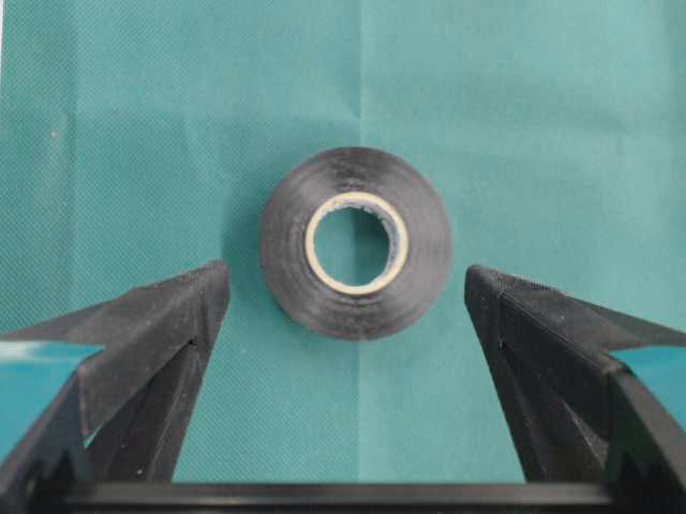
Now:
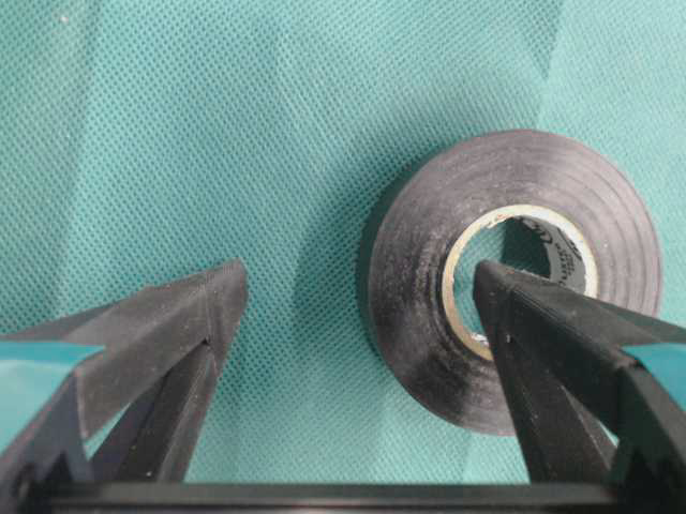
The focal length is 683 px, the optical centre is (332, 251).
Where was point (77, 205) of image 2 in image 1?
[75, 245]
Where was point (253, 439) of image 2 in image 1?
[210, 381]
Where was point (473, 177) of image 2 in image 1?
[313, 181]
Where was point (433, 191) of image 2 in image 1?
[290, 193]
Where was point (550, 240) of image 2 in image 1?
[382, 218]
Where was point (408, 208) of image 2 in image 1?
[277, 206]
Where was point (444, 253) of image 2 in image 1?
[303, 229]
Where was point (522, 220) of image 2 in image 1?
[362, 207]
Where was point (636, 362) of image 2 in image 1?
on the gripper
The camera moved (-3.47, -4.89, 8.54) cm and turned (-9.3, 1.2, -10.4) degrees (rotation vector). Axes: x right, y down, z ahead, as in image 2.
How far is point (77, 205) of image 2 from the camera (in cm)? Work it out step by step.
Match in image 1: (75, 245)
Lens distortion: small
Corrected for the turn = (75, 245) rotated by (9.3, -1.2, 10.4) degrees = (69, 84)
Parallax in y = 84 − 205 = -121 px
Pixels from centre = 84 − 251 = -167 px
Depth = (focal length × move down − pixels from centre × move ahead) / parallax = (683 × (-4.89) − (-167) × 8.54) / (-121) = (-3339.87 − (-1426.18)) / (-121) = -1913.69 / (-121) = 15.8 cm
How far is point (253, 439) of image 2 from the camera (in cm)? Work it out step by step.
Match in image 1: (210, 381)
Lens distortion: small
Corrected for the turn = (210, 381) rotated by (9.3, -1.2, 10.4) degrees = (186, 244)
Parallax in y = 244 − 439 = -195 px
Pixels from centre = 244 − 251 = -7 px
Depth = (focal length × move down − pixels from centre × move ahead) / parallax = (683 × (-4.89) − (-7) × 8.54) / (-195) = (-3339.87 − (-59.78)) / (-195) = -3280.09 / (-195) = 16.8 cm
